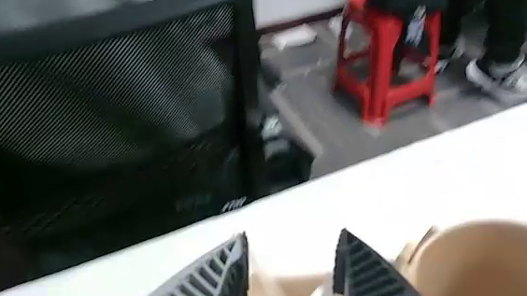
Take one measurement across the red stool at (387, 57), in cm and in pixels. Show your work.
Physical size ≈ 37.7 cm
Opposite edges: (380, 123), (392, 16)
Size in pixels = √((392 - 380)² + (123 - 16)²) = 108 px
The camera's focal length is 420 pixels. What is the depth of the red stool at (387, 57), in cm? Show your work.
Distance = focal length · physical size / size in pixels = 420 · 37.7 / 108 = 146.6 cm
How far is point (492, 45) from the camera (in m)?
1.510
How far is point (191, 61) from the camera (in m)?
0.502
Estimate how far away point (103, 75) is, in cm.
46.8
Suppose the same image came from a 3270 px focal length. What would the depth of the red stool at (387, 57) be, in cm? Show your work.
Distance = focal length · physical size / size in pixels = 3270 · 37.7 / 108 = 1141.5 cm
